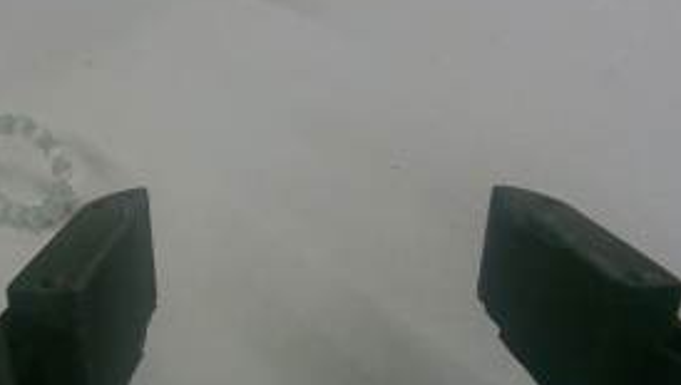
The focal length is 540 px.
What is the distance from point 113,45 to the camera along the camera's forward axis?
0.20 m

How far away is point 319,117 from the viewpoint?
176 mm

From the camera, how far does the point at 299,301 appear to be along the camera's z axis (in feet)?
0.45

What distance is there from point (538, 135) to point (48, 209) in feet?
0.48

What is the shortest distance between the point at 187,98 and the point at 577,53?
134mm

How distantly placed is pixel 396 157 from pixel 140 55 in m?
0.10

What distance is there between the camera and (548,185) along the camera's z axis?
0.535 feet

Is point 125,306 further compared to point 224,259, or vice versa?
point 224,259

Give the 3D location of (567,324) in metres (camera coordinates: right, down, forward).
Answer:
(0.033, 0.019, 0.082)

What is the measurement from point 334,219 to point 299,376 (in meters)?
0.05

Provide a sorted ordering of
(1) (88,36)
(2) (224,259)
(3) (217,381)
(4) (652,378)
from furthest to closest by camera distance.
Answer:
(1) (88,36) > (2) (224,259) > (3) (217,381) > (4) (652,378)

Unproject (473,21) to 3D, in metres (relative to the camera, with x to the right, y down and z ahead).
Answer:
(0.047, -0.062, 0.206)

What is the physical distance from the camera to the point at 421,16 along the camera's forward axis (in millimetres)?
208

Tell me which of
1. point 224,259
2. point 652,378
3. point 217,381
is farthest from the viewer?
point 224,259

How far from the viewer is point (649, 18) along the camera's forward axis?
0.21 metres

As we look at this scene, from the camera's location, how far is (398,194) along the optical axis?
15.9 cm

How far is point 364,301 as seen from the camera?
0.14 metres

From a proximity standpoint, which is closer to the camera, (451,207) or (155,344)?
(155,344)

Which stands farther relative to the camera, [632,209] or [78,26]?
[78,26]

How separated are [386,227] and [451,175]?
27mm

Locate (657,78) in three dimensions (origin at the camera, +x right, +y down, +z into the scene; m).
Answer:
(0.102, -0.037, 0.190)

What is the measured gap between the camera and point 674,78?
0.624 feet
